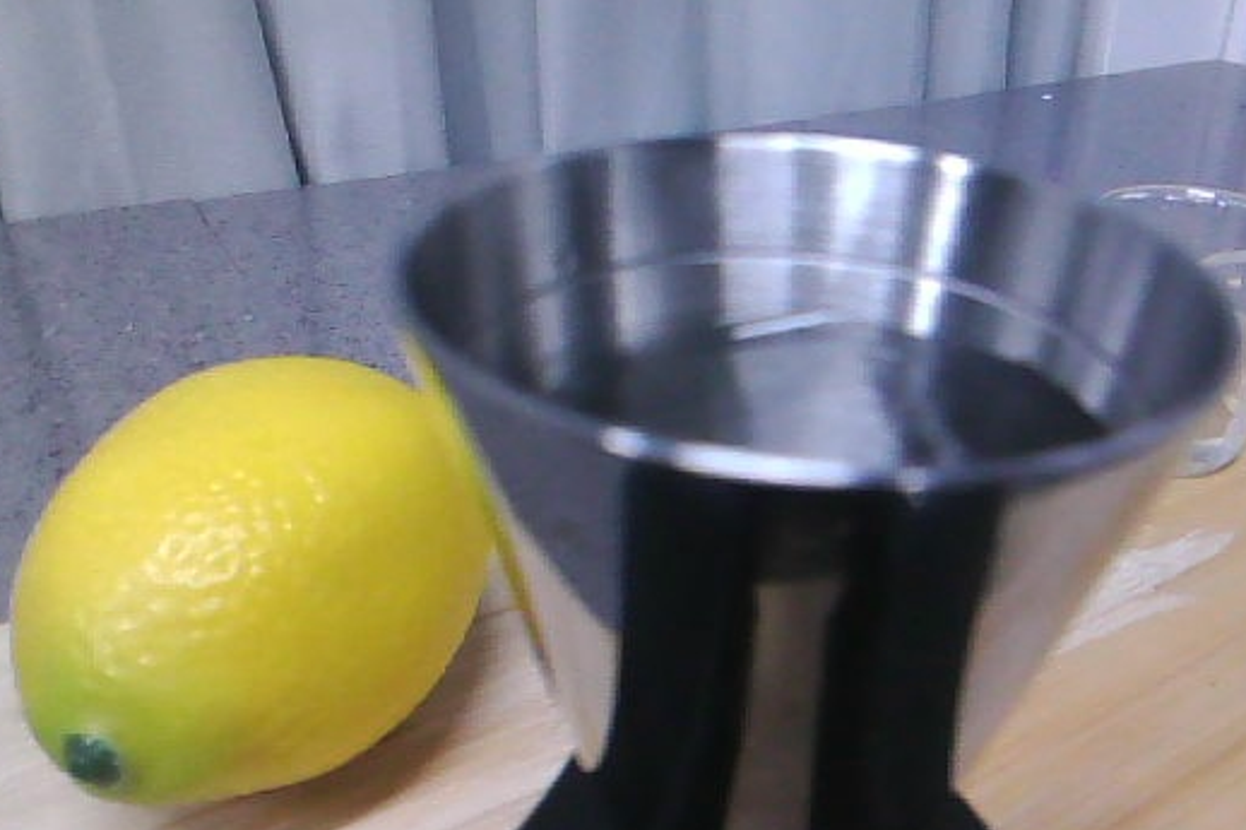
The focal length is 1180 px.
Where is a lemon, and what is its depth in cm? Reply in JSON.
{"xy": [253, 573], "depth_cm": 16.8}
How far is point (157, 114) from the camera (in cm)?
50.2
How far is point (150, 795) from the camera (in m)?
0.169
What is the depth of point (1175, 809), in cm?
20.3
